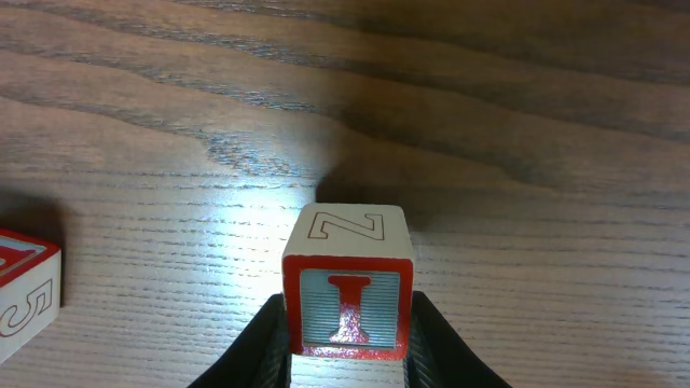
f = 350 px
Query: Pixel (x=36, y=158) further away than pixel (x=197, y=368)?
Result: no
Query: How far from the camera would you say pixel (x=151, y=263) is in centimeters? Digits only.
Result: 12.6
Query: Has pixel (x=384, y=133) got more than 5 centimetres of space between it and the camera?
Result: yes
Query: Would pixel (x=181, y=253) be more than 5 centimetres from the camera in this shot?
Result: yes
Query: Pick the farther one: pixel (x=53, y=216) or pixel (x=281, y=343).
Result: pixel (x=53, y=216)
Query: Measure how far pixel (x=181, y=253) and pixel (x=53, y=216) are from each other. In centimeters, please. Digits only.
Result: 4.7
